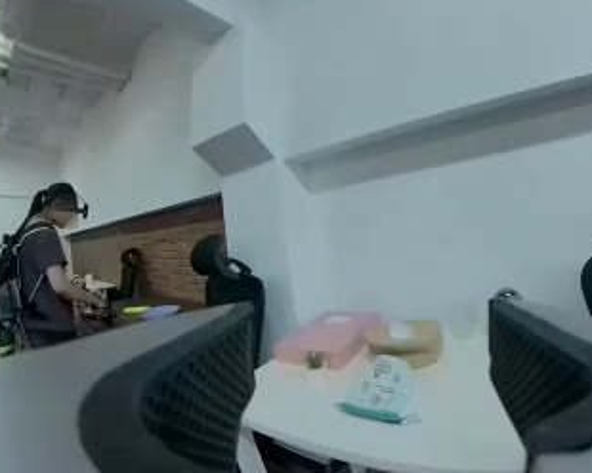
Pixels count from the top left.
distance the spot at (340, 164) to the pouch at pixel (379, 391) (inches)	34.6
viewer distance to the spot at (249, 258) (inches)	54.3
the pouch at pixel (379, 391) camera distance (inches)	24.9
